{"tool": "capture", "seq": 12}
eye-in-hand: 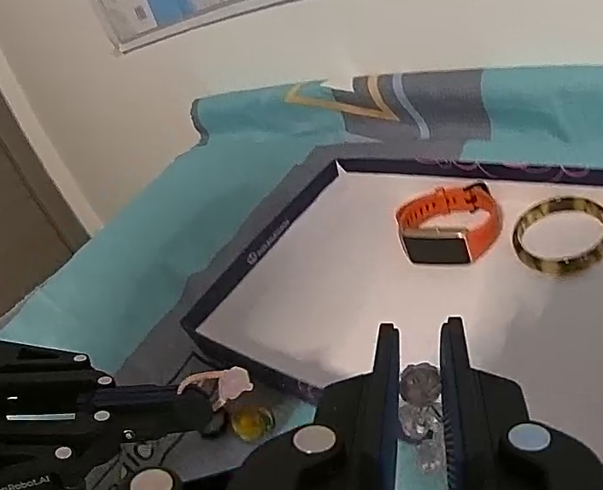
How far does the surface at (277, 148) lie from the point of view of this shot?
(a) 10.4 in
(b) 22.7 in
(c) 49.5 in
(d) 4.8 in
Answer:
b
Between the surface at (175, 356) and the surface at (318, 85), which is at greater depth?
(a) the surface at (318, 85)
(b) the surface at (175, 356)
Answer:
a
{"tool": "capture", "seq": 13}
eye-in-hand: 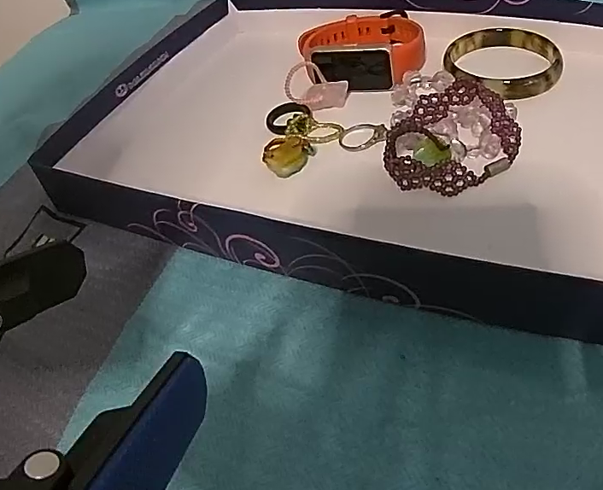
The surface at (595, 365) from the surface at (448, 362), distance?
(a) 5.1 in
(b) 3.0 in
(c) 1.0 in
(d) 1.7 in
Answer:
d
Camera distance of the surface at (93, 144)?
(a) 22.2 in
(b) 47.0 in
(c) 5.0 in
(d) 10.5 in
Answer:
d
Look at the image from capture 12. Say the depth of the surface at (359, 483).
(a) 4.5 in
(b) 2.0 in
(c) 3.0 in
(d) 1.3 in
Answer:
c
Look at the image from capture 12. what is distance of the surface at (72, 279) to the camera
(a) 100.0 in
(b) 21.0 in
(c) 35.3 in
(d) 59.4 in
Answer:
b
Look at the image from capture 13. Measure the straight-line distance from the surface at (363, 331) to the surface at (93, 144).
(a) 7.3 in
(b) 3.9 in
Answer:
a
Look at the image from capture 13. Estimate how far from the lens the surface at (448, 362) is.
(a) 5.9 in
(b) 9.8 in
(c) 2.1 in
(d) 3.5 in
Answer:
a
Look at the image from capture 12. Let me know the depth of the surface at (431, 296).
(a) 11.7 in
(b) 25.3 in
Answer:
a
